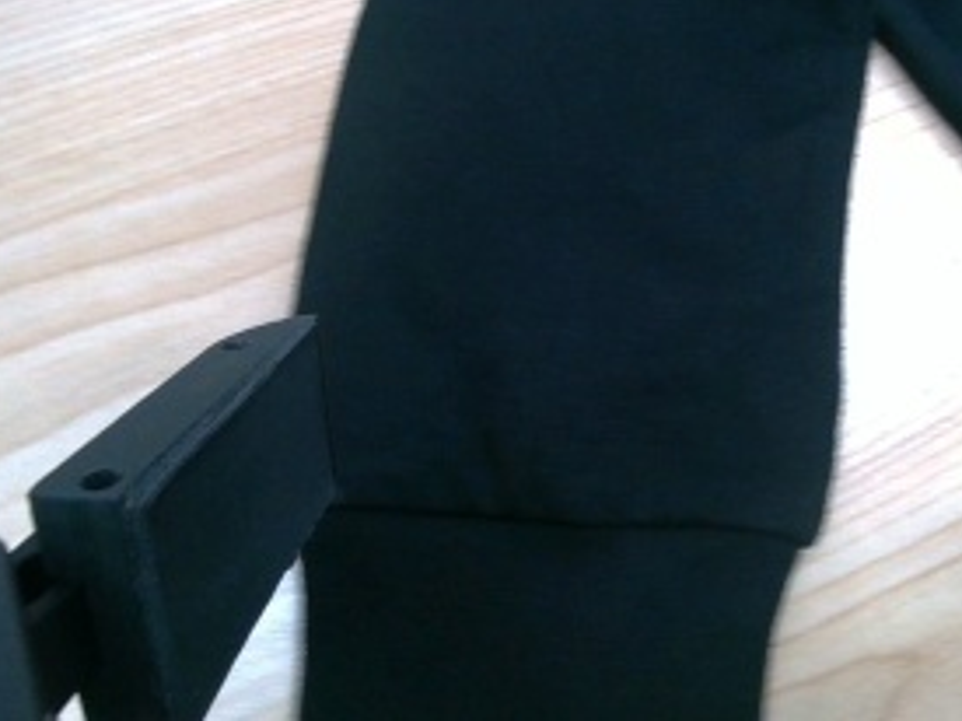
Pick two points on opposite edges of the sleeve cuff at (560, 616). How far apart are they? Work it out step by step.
True size ~ 7.7 cm
Edges: (309, 616), (771, 616)
Size in pixels = 771 - 309 = 462 px
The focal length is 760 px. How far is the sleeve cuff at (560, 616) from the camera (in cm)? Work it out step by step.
Depth = focal length * true size / size in pixels = 760 * 7.7 / 462 = 12.7 cm
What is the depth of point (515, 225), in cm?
15.4
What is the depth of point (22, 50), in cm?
16.6
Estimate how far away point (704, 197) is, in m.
0.16
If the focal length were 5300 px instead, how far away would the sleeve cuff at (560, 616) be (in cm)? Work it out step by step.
Depth = focal length * true size / size in pixels = 5300 * 7.7 / 462 = 88.3 cm
